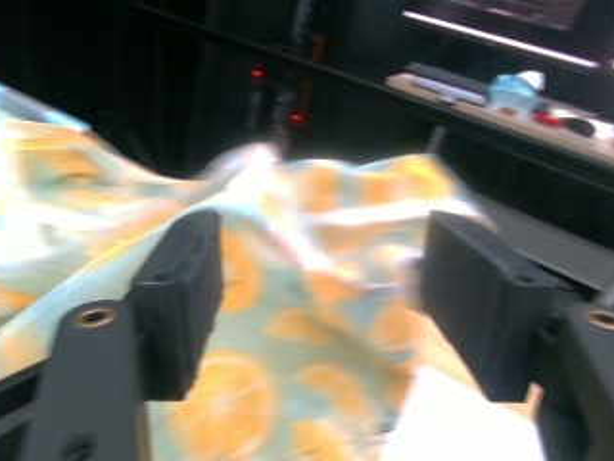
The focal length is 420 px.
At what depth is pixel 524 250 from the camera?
153.1cm

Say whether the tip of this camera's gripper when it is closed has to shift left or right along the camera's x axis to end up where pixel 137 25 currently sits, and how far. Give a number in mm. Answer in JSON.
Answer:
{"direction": "left", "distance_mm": 548}

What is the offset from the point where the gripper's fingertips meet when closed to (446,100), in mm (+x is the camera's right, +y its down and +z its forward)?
(340, -328, 934)

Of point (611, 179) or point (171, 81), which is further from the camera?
point (171, 81)

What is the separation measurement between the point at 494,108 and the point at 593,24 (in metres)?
0.416

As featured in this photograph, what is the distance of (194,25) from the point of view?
1.208m

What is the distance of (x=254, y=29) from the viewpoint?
161.0 cm

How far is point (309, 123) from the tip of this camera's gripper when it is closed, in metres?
1.995

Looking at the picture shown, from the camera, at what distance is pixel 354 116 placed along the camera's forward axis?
181.3cm

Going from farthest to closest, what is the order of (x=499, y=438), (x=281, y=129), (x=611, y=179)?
(x=281, y=129), (x=611, y=179), (x=499, y=438)

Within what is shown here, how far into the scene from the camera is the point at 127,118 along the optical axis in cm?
146.8

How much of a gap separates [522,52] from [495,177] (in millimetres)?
433

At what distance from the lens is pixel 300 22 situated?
1.831 m

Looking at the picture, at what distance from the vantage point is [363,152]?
1.808 m

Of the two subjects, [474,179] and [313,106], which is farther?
[313,106]

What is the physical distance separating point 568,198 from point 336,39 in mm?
1177

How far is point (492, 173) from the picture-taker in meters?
1.548

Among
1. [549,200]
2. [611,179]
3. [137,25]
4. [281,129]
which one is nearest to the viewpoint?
[611,179]

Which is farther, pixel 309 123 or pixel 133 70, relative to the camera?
pixel 309 123

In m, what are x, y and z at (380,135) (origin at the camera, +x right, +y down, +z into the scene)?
(0.300, -0.389, 1.723)

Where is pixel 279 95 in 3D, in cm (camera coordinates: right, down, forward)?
(-12.7, -61.0, 187.6)

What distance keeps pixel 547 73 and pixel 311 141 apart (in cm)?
102.6

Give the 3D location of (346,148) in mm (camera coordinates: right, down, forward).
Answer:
(174, -366, 1884)

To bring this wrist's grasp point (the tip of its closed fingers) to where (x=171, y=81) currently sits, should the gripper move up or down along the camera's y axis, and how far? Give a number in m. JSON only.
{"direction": "up", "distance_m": 0.520}

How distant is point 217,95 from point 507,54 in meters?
1.011

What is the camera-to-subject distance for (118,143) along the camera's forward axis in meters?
1.517

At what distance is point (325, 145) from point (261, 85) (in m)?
0.411
